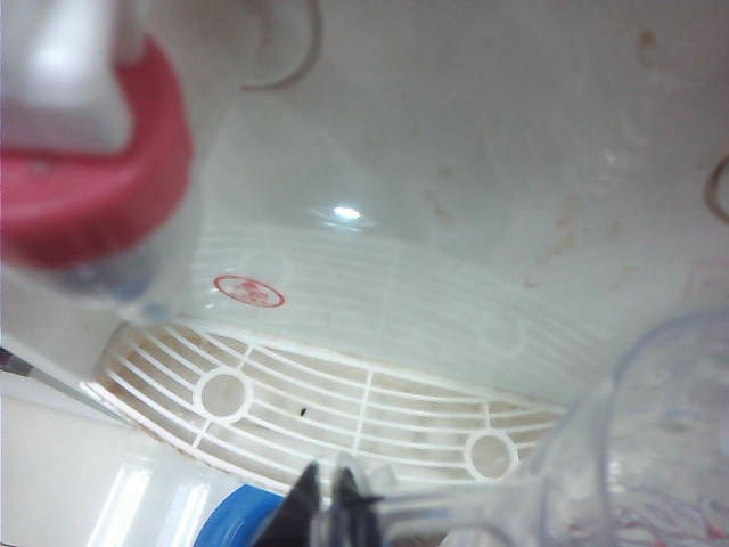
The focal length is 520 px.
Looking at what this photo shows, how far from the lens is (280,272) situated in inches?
6.59

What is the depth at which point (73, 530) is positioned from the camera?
615 millimetres

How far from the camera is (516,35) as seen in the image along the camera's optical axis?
0.244ft

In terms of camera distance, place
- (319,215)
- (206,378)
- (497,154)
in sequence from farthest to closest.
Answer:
1. (206,378)
2. (319,215)
3. (497,154)

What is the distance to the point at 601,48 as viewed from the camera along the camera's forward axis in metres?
0.073

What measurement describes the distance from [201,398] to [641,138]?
0.192 meters

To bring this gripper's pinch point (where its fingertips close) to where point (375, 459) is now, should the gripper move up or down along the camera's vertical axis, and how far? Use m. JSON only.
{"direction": "down", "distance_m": 0.041}

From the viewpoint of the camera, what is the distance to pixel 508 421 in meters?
0.235

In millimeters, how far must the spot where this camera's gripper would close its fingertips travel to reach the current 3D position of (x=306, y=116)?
68

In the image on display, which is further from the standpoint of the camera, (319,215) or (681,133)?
(319,215)

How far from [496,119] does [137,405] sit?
0.193 meters

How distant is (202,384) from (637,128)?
19.3 cm

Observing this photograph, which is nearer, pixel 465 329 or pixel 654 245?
pixel 654 245

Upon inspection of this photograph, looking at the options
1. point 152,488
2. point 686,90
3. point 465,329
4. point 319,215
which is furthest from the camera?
point 152,488

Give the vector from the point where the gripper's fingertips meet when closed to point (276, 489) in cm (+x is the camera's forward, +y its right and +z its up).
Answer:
(11.7, -3.1, -4.9)

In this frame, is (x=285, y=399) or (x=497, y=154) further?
(x=285, y=399)

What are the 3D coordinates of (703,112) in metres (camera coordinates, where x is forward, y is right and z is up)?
(0.079, 0.050, 0.025)

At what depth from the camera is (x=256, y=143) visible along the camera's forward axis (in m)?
0.107

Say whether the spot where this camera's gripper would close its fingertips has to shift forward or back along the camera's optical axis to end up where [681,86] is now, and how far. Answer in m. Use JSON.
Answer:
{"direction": "back", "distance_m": 0.019}

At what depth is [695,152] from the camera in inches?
3.41

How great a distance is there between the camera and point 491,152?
96 mm

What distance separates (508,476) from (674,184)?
163 millimetres

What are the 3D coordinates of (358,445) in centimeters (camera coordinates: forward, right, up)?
(22.3, -0.7, -7.3)

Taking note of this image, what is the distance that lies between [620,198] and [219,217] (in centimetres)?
9.8

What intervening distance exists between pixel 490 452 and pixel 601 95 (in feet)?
0.603

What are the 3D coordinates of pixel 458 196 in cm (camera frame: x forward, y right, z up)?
(11.0, 1.8, 1.7)

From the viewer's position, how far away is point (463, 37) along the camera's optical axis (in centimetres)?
7.6
